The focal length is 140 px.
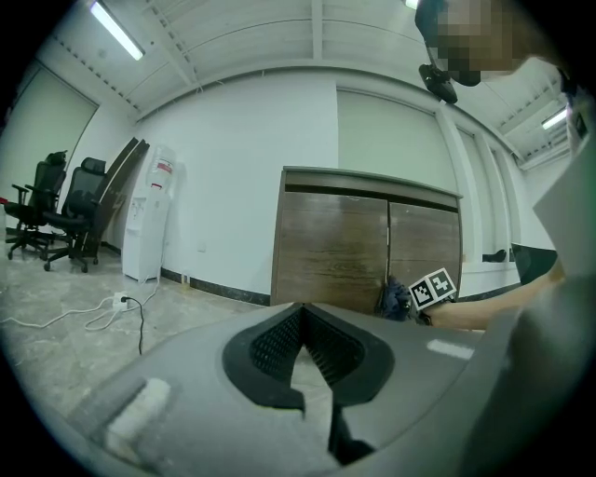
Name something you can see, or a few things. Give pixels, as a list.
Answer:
- white dispenser (149, 216)

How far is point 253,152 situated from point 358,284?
123.4cm

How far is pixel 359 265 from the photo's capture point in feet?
1.391

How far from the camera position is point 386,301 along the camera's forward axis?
15.07 inches

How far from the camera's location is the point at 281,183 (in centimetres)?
46.1

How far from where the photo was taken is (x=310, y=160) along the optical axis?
1.034 meters

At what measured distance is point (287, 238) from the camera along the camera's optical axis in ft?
1.455

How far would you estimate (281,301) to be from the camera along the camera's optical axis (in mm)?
426

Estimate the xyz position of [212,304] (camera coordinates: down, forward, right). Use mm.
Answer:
(482, 823, -598)

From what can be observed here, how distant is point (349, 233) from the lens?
0.435 m

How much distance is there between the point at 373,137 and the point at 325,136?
587mm

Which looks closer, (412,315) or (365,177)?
(412,315)

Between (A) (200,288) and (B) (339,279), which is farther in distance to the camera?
(A) (200,288)

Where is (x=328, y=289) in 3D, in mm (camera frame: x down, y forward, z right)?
(174, 423, 92)

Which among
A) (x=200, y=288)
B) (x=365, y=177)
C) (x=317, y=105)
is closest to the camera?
(x=365, y=177)

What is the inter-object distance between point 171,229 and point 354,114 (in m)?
2.257

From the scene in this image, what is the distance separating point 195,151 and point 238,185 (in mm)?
762

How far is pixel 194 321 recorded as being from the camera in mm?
567
